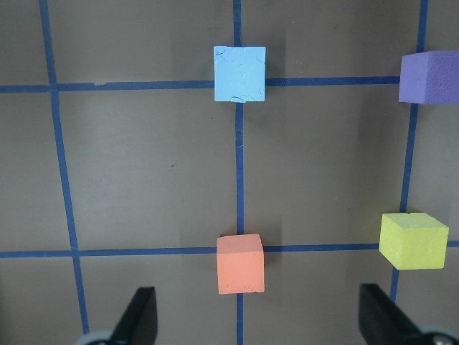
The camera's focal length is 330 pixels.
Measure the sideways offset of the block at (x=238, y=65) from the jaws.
0.4 cm to the left
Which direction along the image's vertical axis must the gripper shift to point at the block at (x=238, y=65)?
up
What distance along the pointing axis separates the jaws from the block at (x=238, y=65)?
23.8 cm
